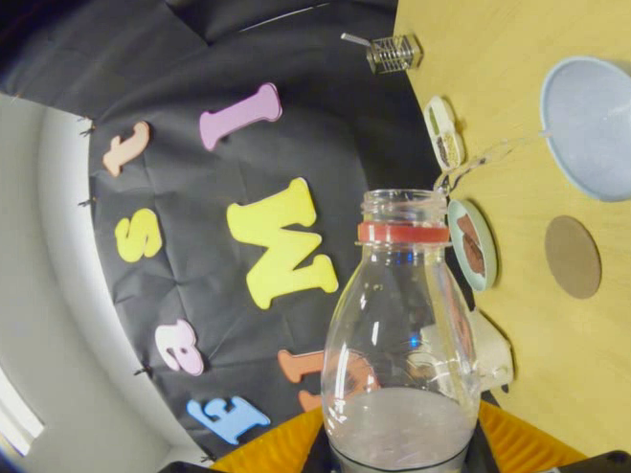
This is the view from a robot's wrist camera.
Prompt: Looking at this photo, would you say pixel (164,437) is nearer to the camera than the round brown coaster seen at (574,257)? Yes or no?
Response: No.

Prompt: The teal-rimmed round disc seen at (473,244) is how far from the camera?
Response: 52.5 cm.

Prompt: The light blue cup seen at (605,129) — depth?
Response: 8.5 cm.

Prompt: how far away is pixel (160,255) from the camera in this shot
Response: 105.5 cm.

Prompt: Could you check if pixel (501,240) is closer to the camera than 80 cm? Yes or no?
Response: Yes.

Prompt: Pixel (204,439) is how far from the camera?
Response: 112.5 cm.

Prompt: How far back from the lens is pixel (560,337)?
Response: 30.2 cm.

